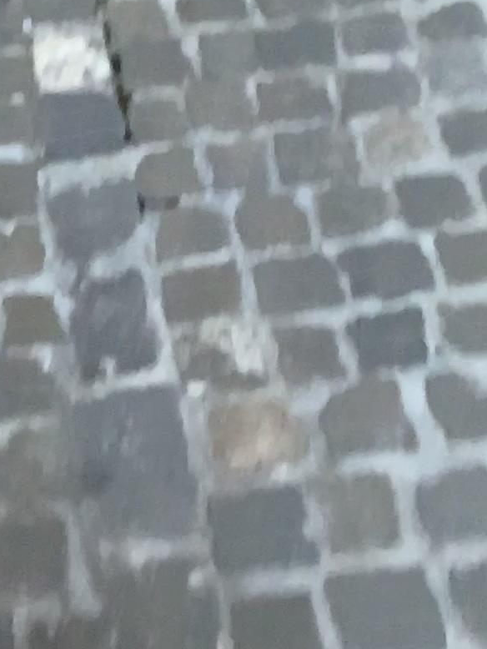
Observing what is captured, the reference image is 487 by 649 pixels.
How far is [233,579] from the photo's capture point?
1.31 m

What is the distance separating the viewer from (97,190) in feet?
5.40

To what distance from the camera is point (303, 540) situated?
133 cm

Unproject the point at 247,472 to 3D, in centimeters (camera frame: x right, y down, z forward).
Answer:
(0, 15, 138)

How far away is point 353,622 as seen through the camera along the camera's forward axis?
1274mm

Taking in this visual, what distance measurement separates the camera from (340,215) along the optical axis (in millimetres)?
1607

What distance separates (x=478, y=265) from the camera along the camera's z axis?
5.09ft

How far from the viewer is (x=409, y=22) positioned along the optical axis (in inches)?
72.4

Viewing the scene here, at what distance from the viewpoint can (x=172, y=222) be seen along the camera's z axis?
161 centimetres

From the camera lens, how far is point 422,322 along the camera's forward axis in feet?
4.92
